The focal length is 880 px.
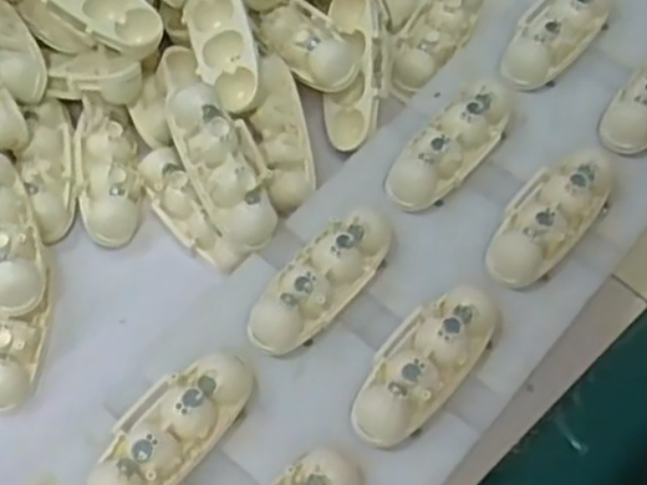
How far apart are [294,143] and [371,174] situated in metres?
0.031

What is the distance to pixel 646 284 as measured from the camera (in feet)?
1.088

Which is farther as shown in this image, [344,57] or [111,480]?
[344,57]

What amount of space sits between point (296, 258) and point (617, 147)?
0.428 feet

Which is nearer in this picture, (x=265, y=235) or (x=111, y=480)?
(x=111, y=480)

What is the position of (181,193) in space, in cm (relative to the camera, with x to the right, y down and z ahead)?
(-5.5, -1.9, 33.3)

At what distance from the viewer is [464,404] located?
0.959 feet

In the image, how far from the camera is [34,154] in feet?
1.107

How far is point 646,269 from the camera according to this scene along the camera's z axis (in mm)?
333

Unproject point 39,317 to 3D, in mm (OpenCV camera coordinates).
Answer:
(-103, 27, 314)

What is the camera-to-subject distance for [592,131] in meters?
0.343

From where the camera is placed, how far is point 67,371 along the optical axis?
1.015 ft

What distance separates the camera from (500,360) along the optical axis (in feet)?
0.982

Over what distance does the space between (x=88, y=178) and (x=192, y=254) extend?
49 millimetres

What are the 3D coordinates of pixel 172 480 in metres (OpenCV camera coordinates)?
(-0.047, 0.074, 0.273)

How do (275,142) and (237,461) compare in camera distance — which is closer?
(237,461)

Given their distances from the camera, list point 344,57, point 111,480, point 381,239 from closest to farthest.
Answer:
point 111,480 → point 381,239 → point 344,57

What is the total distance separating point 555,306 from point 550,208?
3.5cm

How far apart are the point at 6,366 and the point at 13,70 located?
0.112 metres

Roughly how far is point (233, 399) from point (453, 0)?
0.198 meters

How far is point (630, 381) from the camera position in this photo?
0.318 metres

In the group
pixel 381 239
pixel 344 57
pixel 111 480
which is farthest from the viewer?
pixel 344 57

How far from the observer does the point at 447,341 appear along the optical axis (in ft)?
0.939
